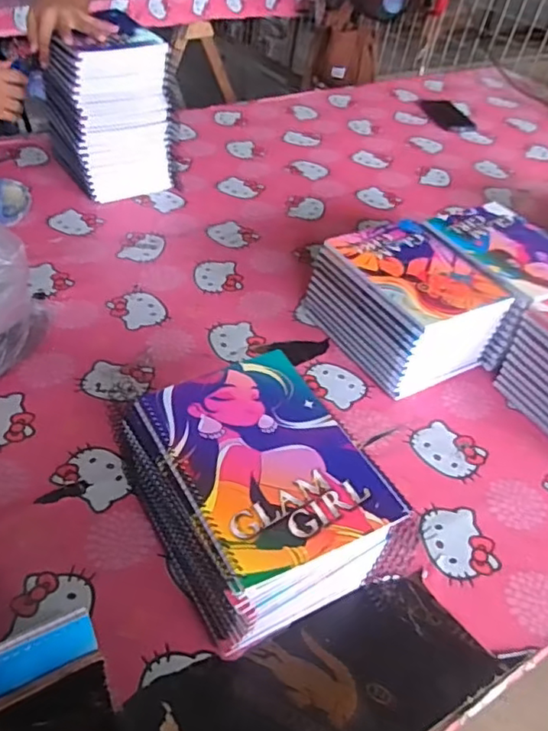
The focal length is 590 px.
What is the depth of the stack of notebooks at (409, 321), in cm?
77.3
